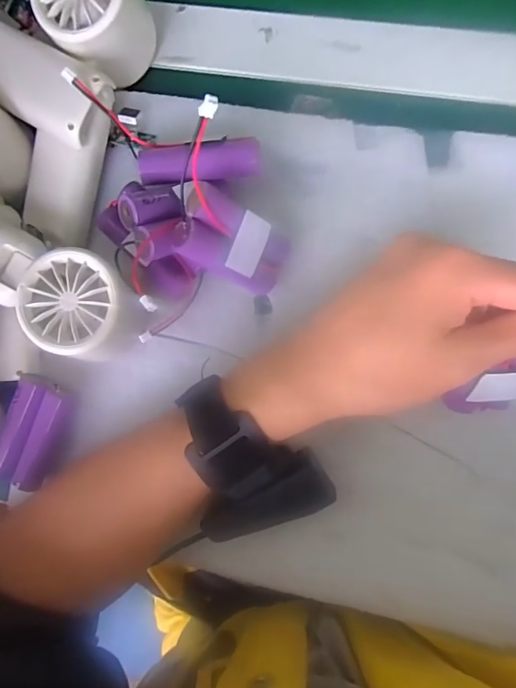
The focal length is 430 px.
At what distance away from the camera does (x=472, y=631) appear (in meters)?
0.253

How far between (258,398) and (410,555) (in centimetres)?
15.4

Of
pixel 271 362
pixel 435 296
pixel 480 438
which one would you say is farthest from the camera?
pixel 480 438

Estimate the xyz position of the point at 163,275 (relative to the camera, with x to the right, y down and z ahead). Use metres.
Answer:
(-0.058, -0.039, 0.256)

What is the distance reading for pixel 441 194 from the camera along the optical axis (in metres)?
0.271

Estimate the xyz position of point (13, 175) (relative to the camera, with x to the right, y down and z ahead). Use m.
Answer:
(-0.146, -0.099, 0.251)

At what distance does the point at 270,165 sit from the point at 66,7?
13.7 cm

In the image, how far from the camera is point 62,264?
0.213m

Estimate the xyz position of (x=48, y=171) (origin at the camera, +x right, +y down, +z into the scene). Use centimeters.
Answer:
(-13.0, -10.4, 26.1)

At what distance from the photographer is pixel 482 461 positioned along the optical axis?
0.280 meters

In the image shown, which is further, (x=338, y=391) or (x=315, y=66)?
(x=315, y=66)

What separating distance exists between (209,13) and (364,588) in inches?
14.59

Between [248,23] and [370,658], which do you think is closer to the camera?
[370,658]

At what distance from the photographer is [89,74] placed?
0.239 metres

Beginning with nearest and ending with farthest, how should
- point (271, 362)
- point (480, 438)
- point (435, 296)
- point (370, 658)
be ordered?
1. point (435, 296)
2. point (271, 362)
3. point (370, 658)
4. point (480, 438)

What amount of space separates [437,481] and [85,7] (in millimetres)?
337

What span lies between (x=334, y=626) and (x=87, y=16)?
1.268 ft

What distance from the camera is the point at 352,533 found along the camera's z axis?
26.3 cm

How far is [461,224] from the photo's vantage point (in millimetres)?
271

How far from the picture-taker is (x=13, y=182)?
0.253 metres

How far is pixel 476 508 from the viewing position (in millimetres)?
275

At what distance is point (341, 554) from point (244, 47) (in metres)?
0.318

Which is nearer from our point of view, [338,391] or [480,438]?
[338,391]
